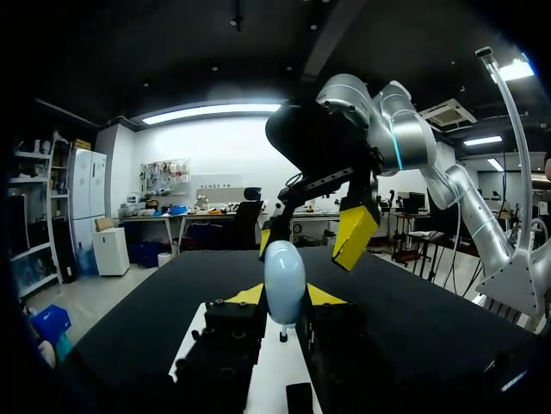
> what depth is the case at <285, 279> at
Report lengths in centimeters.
Maybe 9.9 cm.
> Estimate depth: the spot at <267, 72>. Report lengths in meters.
Its depth is about 2.362 m.
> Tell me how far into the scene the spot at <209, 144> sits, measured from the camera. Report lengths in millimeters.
Depth: 2830 mm.
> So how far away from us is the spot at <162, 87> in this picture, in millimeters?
2026 mm.
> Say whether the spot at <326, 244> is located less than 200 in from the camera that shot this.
Yep
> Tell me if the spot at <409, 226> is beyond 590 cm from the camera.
Nope
